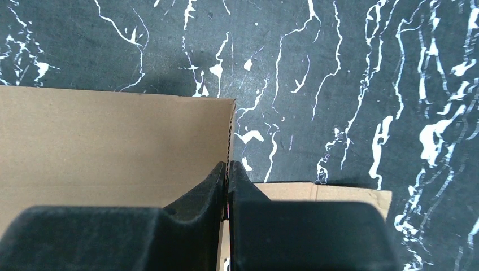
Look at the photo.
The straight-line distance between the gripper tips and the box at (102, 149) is 3 inches.
